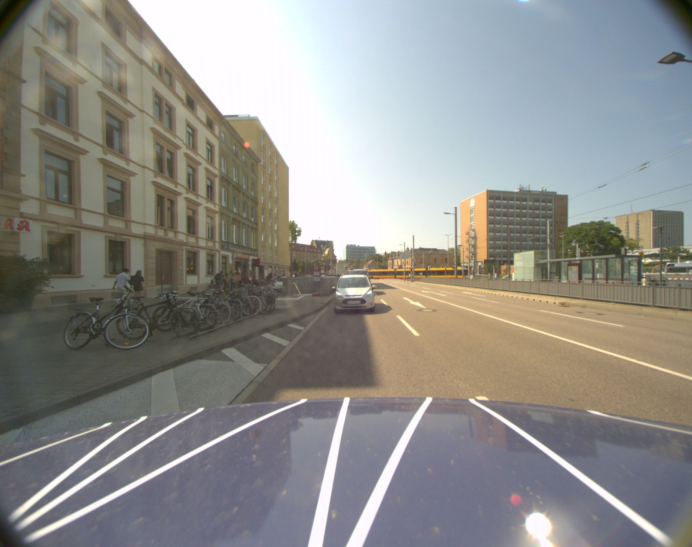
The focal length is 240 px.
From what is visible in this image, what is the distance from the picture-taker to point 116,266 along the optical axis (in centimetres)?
1370

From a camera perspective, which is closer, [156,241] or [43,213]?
[43,213]

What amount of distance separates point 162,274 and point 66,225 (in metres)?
6.39

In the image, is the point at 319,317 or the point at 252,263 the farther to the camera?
the point at 252,263

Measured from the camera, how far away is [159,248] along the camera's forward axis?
638 inches

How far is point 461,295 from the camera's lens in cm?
1863

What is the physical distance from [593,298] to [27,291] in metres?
23.6

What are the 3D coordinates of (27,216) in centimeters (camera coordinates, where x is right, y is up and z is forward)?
(-1297, 243, 984)

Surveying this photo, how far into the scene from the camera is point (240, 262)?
3169 centimetres

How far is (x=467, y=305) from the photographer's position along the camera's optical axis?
1230cm

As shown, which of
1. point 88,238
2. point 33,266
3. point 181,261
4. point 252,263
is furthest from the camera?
point 252,263

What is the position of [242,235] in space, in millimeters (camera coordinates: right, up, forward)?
(-12307, 4698, 28369)

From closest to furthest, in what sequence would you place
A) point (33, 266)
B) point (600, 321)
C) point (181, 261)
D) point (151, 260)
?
point (600, 321)
point (33, 266)
point (151, 260)
point (181, 261)

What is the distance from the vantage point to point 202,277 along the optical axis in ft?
69.2

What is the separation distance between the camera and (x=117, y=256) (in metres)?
15.7

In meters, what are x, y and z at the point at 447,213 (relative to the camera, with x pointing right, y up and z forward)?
(11.42, 7.11, 27.69)

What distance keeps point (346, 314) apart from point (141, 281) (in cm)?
996

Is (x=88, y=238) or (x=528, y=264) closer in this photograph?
(x=88, y=238)

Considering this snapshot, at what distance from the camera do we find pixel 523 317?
8927 millimetres

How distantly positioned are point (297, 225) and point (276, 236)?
2619 cm

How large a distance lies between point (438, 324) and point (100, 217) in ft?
56.2

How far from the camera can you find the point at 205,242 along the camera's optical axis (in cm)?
2150

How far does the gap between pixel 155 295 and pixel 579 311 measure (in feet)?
76.5
